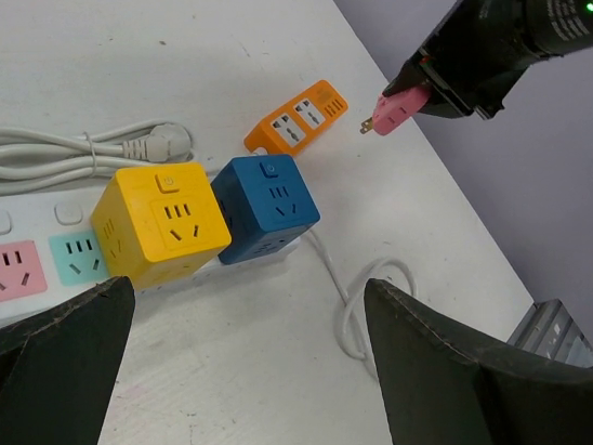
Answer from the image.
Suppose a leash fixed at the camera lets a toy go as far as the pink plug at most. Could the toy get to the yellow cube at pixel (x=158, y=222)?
Yes.
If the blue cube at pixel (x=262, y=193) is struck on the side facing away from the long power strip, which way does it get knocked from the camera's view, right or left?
Left.
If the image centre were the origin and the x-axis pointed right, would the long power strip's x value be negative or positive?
Negative.
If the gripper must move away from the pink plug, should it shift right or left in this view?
Left.
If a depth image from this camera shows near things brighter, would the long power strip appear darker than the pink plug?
No.
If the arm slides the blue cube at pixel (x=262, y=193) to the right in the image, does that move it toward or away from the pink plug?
Toward.
